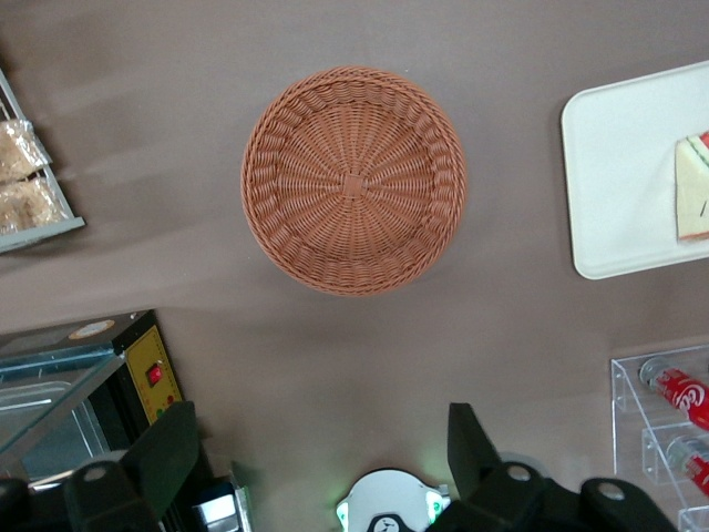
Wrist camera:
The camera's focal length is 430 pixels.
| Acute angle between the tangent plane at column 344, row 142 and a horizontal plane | 1° |
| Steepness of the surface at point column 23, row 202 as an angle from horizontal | 14° |
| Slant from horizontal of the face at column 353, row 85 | 61° |
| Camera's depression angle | 74° |
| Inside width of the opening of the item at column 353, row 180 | 0.275 meters |
